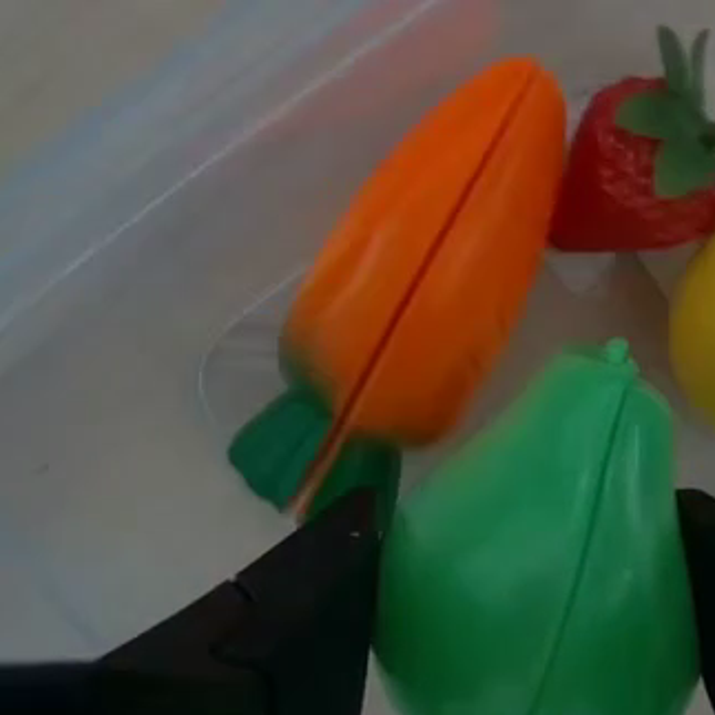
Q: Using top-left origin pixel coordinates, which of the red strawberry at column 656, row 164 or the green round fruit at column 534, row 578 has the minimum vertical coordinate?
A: The red strawberry.
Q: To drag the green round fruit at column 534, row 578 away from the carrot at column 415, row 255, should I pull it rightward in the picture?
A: Yes.
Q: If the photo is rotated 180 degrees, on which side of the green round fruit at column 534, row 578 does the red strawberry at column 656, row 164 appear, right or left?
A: Left.
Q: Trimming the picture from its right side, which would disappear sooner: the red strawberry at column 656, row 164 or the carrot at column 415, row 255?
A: The red strawberry.
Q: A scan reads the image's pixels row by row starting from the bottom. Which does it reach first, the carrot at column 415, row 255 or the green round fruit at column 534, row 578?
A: The green round fruit.
